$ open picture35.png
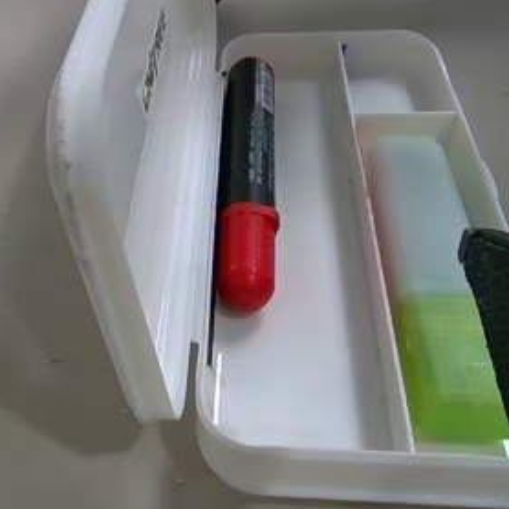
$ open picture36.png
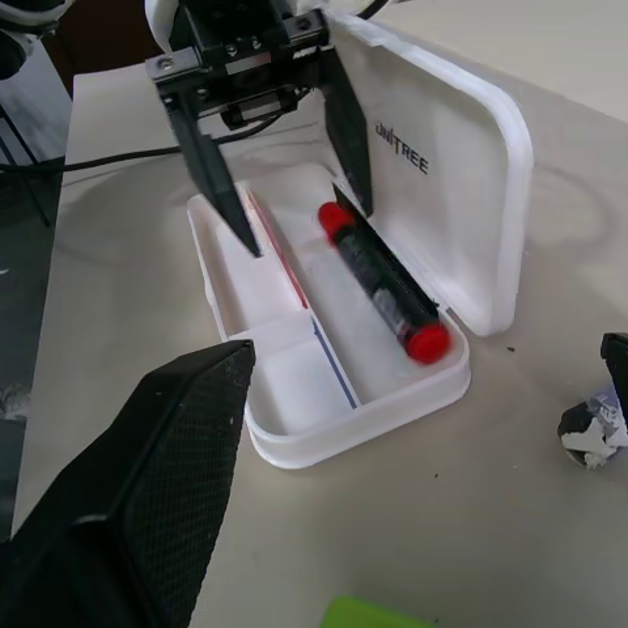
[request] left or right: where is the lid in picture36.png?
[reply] right
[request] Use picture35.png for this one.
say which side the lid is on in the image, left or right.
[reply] left
